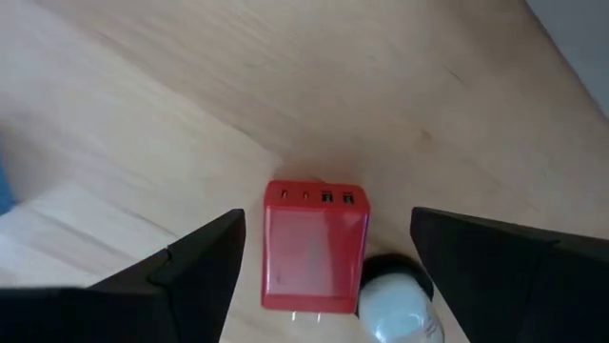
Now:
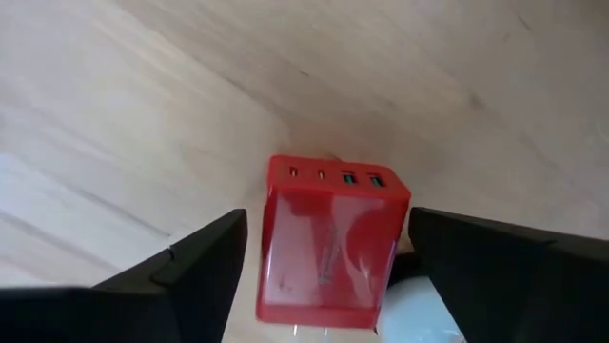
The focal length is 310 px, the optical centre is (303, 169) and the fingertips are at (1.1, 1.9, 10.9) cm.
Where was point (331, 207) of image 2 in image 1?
[312, 220]
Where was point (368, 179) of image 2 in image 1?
[342, 197]
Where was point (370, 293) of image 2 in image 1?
[349, 286]
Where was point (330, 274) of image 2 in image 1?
[316, 271]
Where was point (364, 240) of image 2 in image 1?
[340, 245]
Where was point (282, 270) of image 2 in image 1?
[278, 267]
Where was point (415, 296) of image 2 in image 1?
[386, 290]
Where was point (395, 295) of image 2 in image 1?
[370, 289]
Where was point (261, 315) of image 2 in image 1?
[265, 304]
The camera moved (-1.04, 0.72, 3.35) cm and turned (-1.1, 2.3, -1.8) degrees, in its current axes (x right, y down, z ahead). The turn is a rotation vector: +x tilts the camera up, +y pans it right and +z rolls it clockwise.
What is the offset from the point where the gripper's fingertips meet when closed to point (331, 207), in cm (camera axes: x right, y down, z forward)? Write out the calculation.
Match in image 1: (312, 220)
Lens distortion: small
Without the rotation = (312, 220) rotated by (1.1, -2.3, 1.8) degrees = (298, 214)
Disparity in x = 298 − 331 = -33 px
Pixels from centre = 298 − 303 = -5 px
Depth = (focal length × move right − pixels from centre × move ahead) ÷ disparity = (310 × (-1.04) − (-5) × 3.35) ÷ (-33) = (-322.4 − (-16.75)) ÷ (-33) = -305.65 ÷ (-33) = 9.3 cm
Right of the camera = (x − centre x) × depth ÷ focal length = (331 − 303) × 9.3 ÷ 310 = 0.8 cm
Down from the camera = (y − centre y) × depth ÷ focal length = (207 − 169) × 9.3 ÷ 310 = 1.1 cm
From the fingertips = (right, down, depth) − fingertips = (0.8, 1.1, 9.3) − (1.1, 1.9, 10.9) = (-0.3, -0.8, -1.6) cm
Between the fingers? maybe
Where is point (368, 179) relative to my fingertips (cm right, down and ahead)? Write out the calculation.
Match in image 1: (342, 197)
Lens distortion: small
Without the rotation = (342, 197) rotated by (1.1, -2.3, 1.8) degrees = (329, 192)
Disparity in x = 329 − 368 = -39 px
Pixels from centre = 329 − 303 = 26 px
Depth = (focal length × move right − pixels from centre × move ahead) ÷ disparity = (310 × (-1.04) − 26 × 3.35) ÷ (-39) = (-322.4 − 87.1) ÷ (-39) = -409.5 ÷ (-39) = 10.5 cm
Right of the camera = (x − centre x) × depth ÷ focal length = (368 − 303) × 10.5 ÷ 310 = 2.2 cm
Down from the camera = (y − centre y) × depth ÷ focal length = (179 − 169) × 10.5 ÷ 310 = 0.3 cm
From the fingertips = (right, down, depth) − fingertips = (2.2, 0.3, 10.5) − (1.1, 1.9, 10.9) = (1.1, -1.6, -0.4) cm
Between the fingers? maybe
